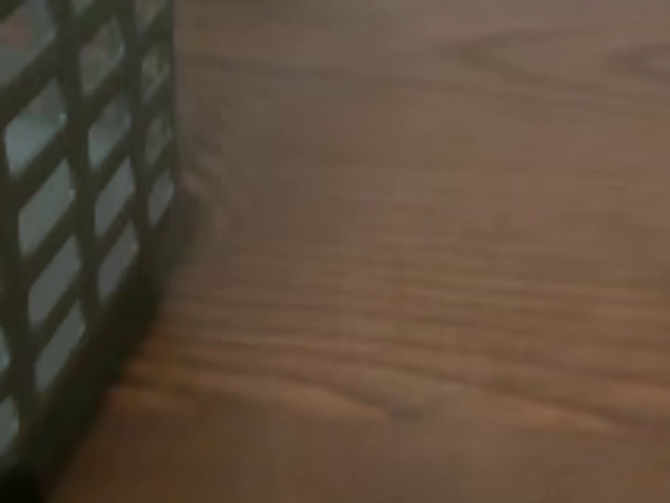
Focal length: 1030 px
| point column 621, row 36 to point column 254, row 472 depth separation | 21.3 centimeters |
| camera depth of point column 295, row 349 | 35.8 centimeters |
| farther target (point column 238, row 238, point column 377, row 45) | point column 377, row 45 |
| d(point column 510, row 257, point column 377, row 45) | 19.0 centimeters |
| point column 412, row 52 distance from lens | 52.9 centimeters |
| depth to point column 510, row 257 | 38.8 centimeters |
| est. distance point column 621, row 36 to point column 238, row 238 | 24.9 centimeters |
